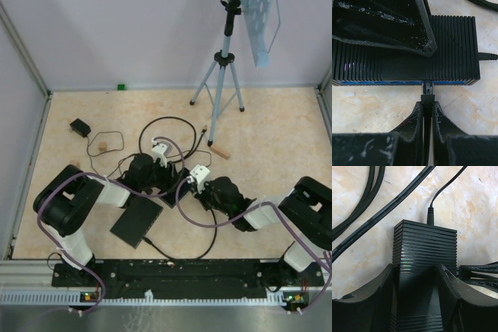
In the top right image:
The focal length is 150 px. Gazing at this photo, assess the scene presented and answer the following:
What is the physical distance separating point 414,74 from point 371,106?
5.6 centimetres

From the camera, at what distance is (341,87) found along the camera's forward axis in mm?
159

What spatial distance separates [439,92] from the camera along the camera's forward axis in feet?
0.512

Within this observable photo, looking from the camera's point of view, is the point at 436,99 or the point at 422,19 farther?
the point at 436,99

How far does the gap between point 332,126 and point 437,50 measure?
0.404 feet

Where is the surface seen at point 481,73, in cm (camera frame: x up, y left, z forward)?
(1.1, -7.5, 16.0)

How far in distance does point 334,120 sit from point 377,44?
0.299ft

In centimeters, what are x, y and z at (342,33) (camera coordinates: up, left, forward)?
(3.0, 4.4, 9.7)

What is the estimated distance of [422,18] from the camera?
0.105 meters

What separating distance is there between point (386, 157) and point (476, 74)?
0.122m

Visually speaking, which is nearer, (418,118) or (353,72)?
(418,118)

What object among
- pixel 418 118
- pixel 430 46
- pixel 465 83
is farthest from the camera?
pixel 465 83

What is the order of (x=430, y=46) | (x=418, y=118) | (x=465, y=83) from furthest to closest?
1. (x=465, y=83)
2. (x=430, y=46)
3. (x=418, y=118)

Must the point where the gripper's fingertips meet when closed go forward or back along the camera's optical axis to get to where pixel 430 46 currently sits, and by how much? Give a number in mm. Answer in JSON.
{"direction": "back", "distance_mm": 24}

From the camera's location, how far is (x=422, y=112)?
11.0 cm

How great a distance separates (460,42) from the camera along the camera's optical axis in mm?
141

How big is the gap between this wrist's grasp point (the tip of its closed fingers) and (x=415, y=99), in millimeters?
16

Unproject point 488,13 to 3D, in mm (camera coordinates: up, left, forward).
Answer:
(86, -91, 175)

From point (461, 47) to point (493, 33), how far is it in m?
0.063

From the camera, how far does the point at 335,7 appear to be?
0.089 meters

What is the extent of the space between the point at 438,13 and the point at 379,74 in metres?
0.103

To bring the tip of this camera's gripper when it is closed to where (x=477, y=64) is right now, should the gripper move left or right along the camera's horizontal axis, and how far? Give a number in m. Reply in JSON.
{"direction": "right", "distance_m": 0.044}

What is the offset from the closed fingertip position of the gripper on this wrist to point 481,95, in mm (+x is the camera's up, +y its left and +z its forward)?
(8, -57, 7)

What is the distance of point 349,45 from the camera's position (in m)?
0.141

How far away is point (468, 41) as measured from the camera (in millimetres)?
142

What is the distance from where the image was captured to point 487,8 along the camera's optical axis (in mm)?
172
